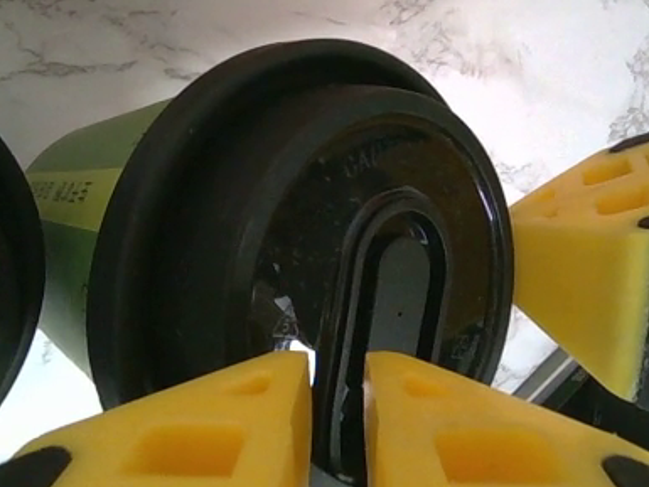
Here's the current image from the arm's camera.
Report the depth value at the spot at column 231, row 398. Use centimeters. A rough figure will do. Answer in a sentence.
Relative to the camera, the spot at column 231, row 398 sits at a depth of 8 centimeters.

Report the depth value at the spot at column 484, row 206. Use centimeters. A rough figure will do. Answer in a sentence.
Relative to the camera, the spot at column 484, row 206 sits at a depth of 13 centimeters.

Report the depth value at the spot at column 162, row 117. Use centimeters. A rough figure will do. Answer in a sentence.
Relative to the camera, the spot at column 162, row 117 sits at a depth of 10 centimeters.

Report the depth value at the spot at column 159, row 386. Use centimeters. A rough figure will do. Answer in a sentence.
Relative to the camera, the spot at column 159, row 386 sits at a depth of 10 centimeters.

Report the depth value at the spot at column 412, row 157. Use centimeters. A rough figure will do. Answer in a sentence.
Relative to the camera, the spot at column 412, row 157 sits at a depth of 11 centimeters.

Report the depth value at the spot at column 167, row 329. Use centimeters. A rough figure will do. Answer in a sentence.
Relative to the camera, the spot at column 167, row 329 sits at a depth of 10 centimeters.

